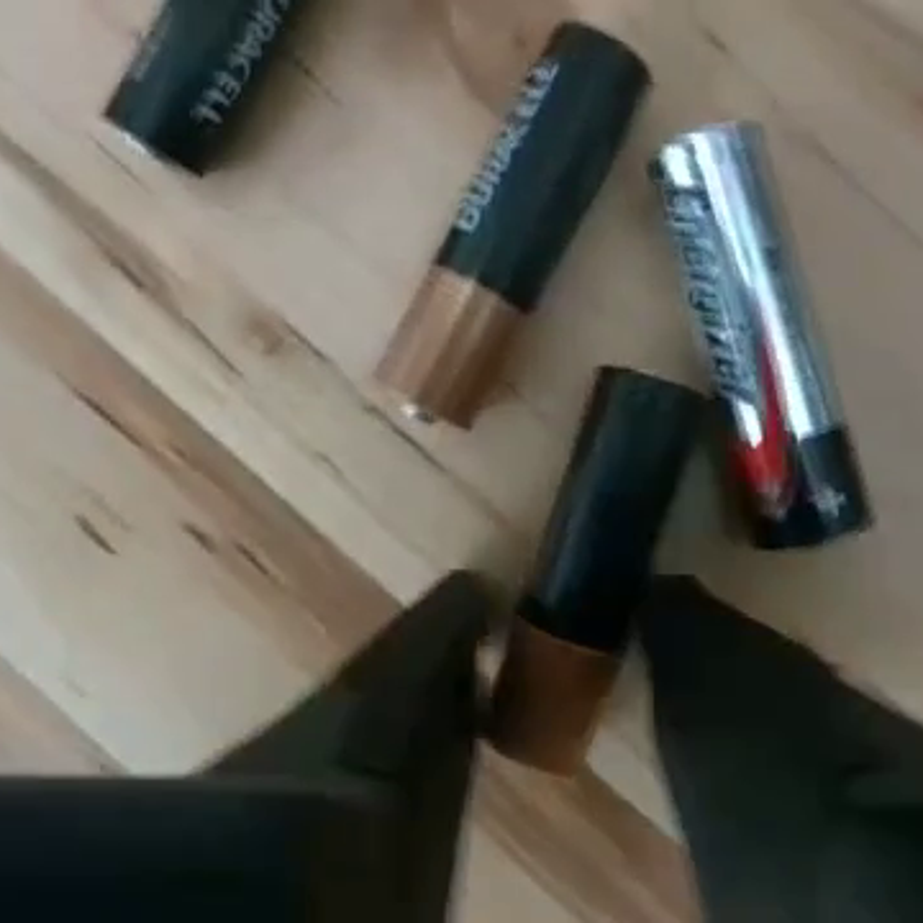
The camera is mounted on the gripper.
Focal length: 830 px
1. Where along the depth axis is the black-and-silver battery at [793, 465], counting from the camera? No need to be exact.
Roughly 8 cm.
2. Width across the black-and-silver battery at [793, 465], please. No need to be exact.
Roughly 1 cm.
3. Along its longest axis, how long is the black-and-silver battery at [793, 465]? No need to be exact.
Roughly 4 cm.
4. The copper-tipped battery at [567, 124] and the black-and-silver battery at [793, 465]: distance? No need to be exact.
Roughly 4 cm.
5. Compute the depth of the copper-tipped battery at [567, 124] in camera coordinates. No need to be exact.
Roughly 8 cm.
